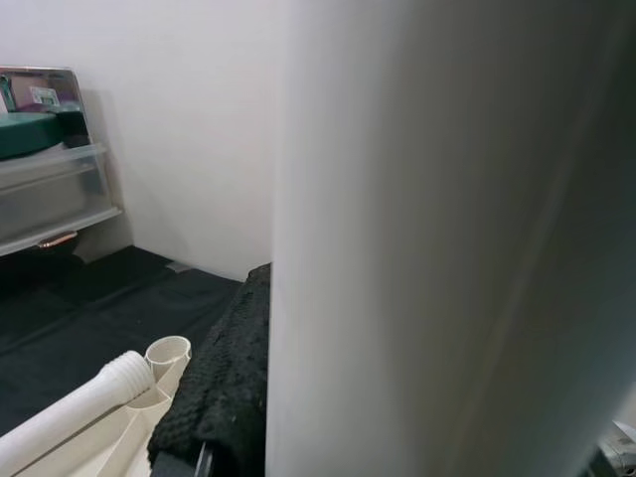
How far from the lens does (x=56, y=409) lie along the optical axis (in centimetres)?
41.3

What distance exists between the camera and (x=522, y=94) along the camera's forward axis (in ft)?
0.168

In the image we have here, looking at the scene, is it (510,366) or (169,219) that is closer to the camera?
(510,366)

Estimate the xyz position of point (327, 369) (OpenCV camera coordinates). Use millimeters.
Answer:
(1, 20, 64)

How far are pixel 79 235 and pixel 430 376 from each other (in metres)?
1.010

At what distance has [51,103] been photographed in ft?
2.723

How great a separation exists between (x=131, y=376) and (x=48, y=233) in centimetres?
48.7

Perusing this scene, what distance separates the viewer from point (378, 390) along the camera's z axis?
6.4cm

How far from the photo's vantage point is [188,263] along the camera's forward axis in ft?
2.704

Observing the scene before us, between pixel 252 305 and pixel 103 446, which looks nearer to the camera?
pixel 252 305

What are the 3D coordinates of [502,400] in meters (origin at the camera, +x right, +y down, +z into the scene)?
(0.029, 0.026, 0.064)

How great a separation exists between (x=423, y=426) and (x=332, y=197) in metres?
0.040

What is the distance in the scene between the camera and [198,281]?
0.777 meters

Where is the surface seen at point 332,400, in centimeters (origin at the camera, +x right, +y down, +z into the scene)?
(0.2, 2.6, 6.5)

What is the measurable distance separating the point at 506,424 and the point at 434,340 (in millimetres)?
20

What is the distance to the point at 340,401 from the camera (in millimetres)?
65

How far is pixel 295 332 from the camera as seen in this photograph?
66 millimetres

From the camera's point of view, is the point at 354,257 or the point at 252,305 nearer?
the point at 354,257

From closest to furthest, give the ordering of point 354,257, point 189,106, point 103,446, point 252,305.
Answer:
point 354,257 < point 252,305 < point 103,446 < point 189,106

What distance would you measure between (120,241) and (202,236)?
9.33 inches

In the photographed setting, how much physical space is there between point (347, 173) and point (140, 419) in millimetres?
469

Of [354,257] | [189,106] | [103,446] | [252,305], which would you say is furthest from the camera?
[189,106]

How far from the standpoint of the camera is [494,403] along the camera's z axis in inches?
2.54
